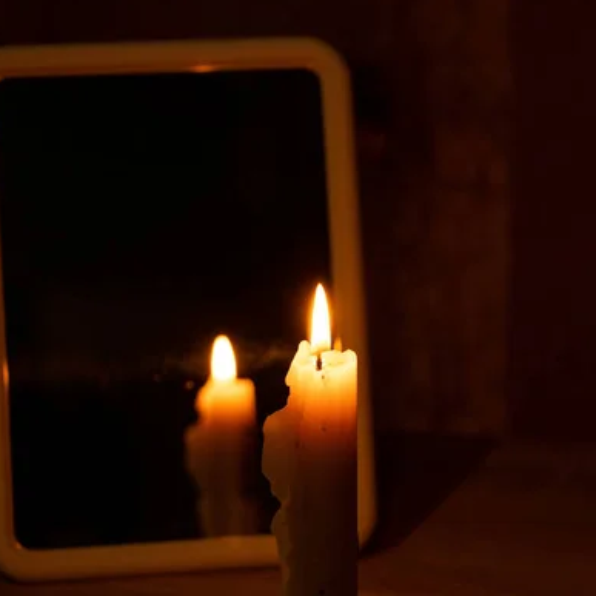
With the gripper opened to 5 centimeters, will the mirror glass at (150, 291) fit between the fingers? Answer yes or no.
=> No.
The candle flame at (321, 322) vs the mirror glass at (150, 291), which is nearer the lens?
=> The candle flame.
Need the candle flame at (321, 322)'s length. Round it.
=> About 2 centimeters.
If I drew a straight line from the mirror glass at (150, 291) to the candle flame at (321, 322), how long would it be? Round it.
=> About 14 centimeters.
